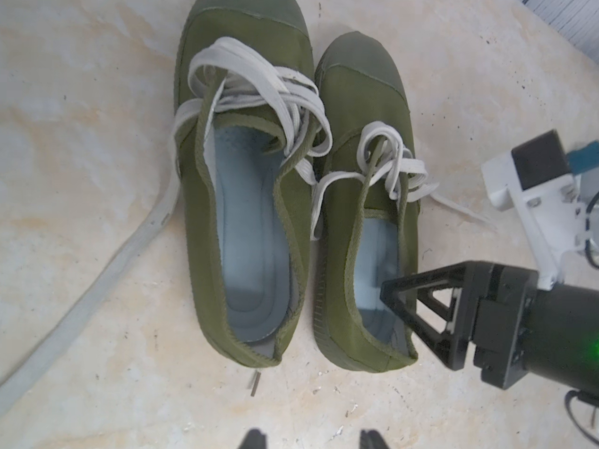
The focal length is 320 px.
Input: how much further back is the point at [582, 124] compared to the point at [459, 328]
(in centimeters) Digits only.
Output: 32.6
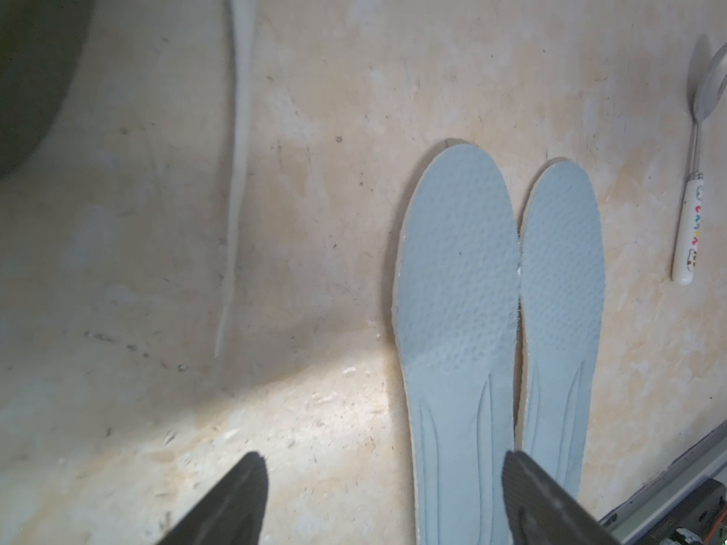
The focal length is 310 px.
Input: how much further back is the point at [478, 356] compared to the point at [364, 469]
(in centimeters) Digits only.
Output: 2.3
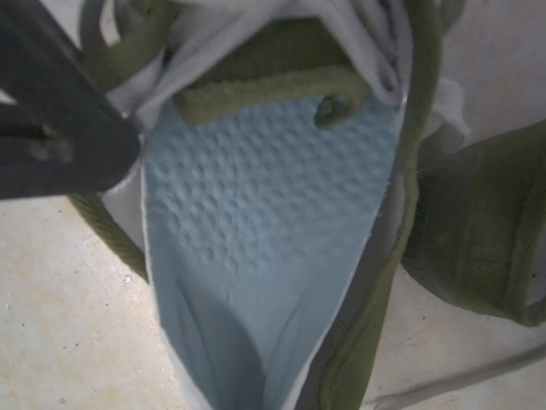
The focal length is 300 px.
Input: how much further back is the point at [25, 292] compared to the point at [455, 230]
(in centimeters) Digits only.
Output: 4.2
